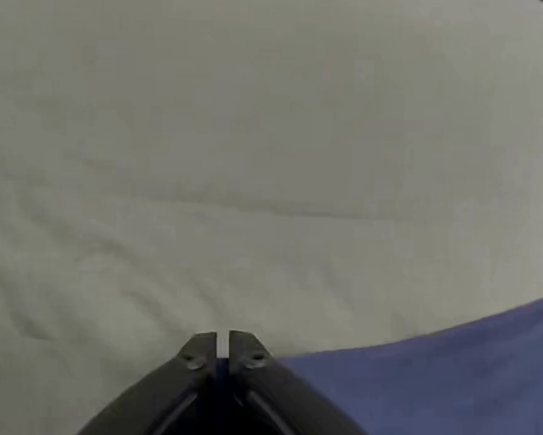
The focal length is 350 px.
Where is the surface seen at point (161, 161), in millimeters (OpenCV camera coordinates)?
(-58, -30, 180)

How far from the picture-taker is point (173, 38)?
0.235 m

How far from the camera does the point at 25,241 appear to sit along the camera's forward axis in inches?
5.52

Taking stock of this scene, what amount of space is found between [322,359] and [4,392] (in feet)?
0.454

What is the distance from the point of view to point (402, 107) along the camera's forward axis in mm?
253

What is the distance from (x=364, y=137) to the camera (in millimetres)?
225

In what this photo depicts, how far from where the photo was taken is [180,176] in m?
0.179

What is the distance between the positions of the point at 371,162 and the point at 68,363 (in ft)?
0.647

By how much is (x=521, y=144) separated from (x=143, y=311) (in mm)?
333

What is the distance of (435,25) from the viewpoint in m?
0.358

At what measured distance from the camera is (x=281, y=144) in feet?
0.674

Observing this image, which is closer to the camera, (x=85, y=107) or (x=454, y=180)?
(x=85, y=107)

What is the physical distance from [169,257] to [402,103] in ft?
0.685

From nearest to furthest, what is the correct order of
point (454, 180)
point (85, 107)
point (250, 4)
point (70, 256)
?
point (70, 256) < point (85, 107) < point (454, 180) < point (250, 4)

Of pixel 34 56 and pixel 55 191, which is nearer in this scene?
pixel 55 191

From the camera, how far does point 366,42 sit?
0.957ft

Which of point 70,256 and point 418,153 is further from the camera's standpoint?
point 418,153

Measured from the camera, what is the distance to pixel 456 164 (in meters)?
0.236

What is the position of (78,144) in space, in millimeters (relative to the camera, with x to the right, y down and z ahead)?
(-106, -39, 172)

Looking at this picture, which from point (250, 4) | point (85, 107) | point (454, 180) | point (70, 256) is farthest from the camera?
point (250, 4)

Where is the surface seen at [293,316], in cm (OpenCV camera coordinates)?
(1.1, 4.5, 15.8)

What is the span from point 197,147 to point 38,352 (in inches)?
5.24

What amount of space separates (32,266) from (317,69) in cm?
23.1
